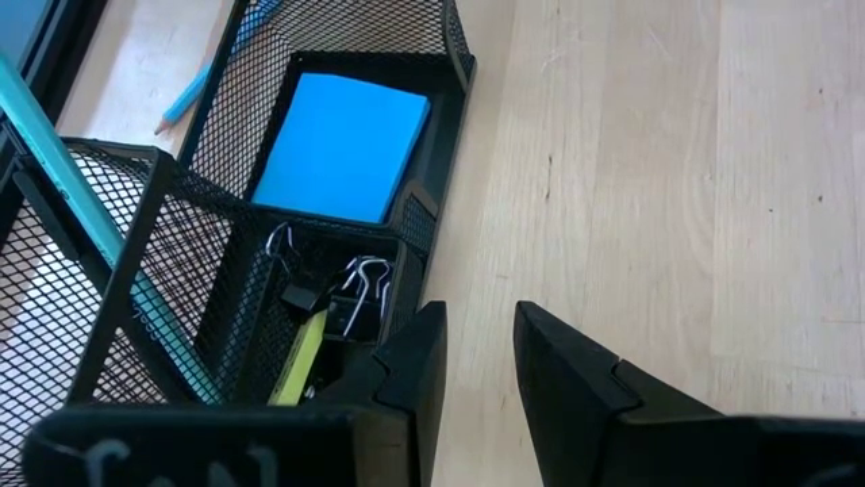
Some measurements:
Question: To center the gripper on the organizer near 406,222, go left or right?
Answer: left

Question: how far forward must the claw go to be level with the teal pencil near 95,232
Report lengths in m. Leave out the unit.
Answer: 0.039

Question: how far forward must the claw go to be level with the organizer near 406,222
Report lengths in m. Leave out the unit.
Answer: 0.068

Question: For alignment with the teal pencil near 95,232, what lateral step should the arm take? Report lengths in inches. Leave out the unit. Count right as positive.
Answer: -4.8

